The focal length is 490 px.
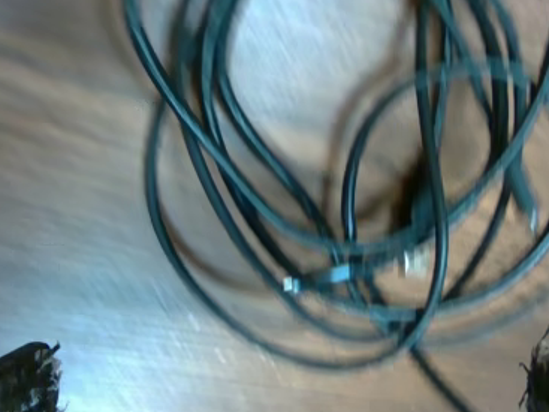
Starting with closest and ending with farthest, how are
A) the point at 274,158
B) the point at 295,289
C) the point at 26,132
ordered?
the point at 26,132
the point at 274,158
the point at 295,289

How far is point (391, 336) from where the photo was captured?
222 millimetres

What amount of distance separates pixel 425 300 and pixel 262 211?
9.3 centimetres

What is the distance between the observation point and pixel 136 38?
15.4 centimetres

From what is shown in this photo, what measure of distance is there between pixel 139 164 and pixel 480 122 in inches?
5.40

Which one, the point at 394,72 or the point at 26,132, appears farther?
the point at 394,72

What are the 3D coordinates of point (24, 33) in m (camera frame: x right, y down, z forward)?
(-0.074, -0.051, 0.147)

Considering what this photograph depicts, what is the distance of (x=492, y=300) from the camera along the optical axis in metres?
0.233

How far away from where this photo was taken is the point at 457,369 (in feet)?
0.789

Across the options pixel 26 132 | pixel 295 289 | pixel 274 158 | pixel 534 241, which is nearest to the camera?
pixel 26 132

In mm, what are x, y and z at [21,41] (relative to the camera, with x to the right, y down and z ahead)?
(-75, -49, 148)

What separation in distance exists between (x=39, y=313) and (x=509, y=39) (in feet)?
0.678

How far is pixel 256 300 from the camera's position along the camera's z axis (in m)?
0.197

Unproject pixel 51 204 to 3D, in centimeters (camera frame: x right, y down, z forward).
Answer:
(-7.4, -0.1, 16.5)

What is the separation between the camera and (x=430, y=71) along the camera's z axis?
0.185m

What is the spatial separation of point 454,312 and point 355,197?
0.083 meters

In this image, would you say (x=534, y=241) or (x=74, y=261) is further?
(x=534, y=241)

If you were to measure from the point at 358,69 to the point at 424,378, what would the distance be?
6.04 inches

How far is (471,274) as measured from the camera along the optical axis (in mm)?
224

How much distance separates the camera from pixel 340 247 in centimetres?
19.5

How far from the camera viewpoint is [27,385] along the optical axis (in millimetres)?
87

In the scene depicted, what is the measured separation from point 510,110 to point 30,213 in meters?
0.189

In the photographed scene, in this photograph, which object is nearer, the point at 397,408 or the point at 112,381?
the point at 112,381
